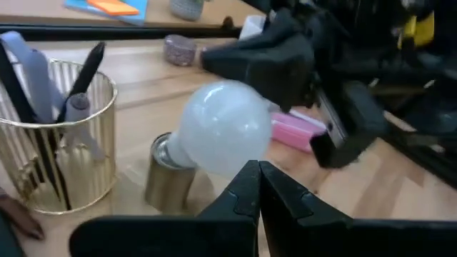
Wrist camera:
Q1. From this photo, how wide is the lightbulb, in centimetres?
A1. 5.7

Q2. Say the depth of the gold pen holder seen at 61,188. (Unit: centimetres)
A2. 17.5

